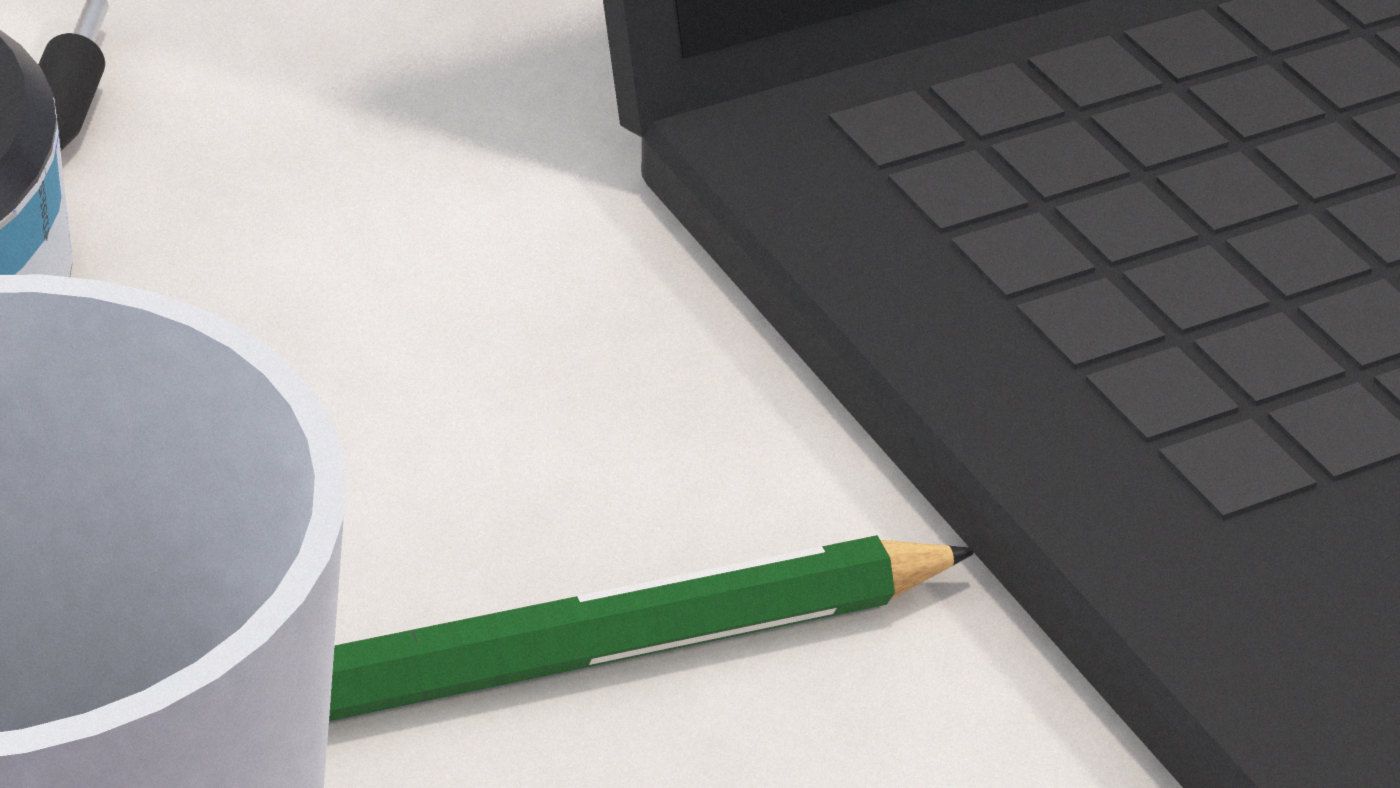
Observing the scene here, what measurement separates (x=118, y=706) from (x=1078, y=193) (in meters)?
0.269

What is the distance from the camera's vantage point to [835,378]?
20.26 inches

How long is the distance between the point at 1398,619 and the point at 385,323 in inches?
6.40

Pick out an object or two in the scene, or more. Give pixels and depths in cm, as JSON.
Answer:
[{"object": "plug", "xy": [75, 69], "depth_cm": 56.7}]

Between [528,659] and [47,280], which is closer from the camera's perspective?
[47,280]

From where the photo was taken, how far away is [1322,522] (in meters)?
0.481

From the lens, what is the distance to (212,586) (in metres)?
0.363

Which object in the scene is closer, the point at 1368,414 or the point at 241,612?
the point at 241,612

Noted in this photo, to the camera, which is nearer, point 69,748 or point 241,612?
point 69,748

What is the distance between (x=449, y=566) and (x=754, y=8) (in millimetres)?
120

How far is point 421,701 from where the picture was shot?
0.464 meters

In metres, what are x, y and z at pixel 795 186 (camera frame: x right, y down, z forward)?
(0.015, -0.033, 0.542)

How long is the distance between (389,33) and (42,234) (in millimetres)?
102

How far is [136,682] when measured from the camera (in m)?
0.376

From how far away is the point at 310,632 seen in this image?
0.321 meters

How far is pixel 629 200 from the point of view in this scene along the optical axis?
1.832ft

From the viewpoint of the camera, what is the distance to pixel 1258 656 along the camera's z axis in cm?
45.9

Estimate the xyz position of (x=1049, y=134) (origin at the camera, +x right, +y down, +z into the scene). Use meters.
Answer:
(0.056, -0.042, 0.553)
